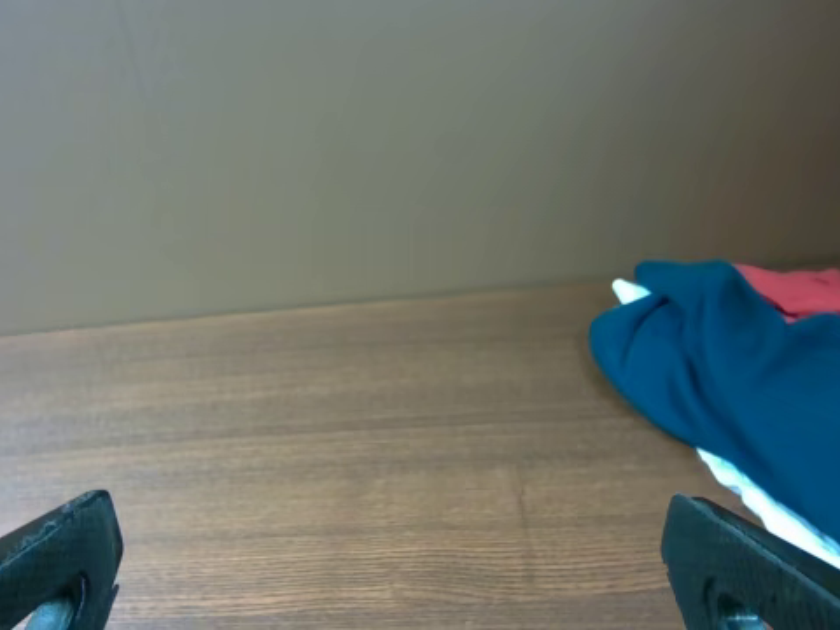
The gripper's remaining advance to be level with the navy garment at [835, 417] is 19.6 centimeters.
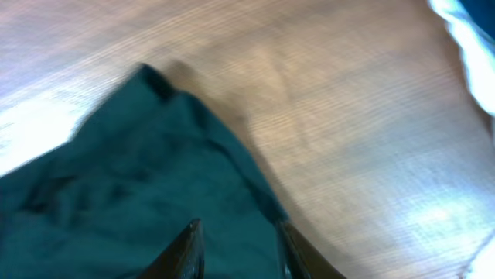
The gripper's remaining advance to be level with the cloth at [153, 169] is 11.3 centimeters.
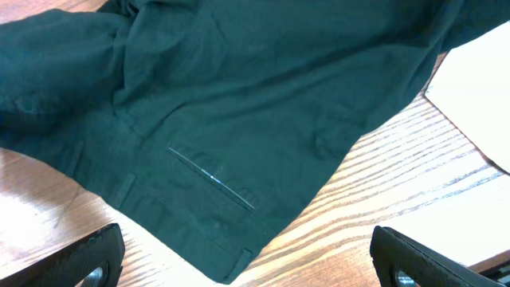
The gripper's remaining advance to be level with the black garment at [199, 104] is 23.6 centimeters.
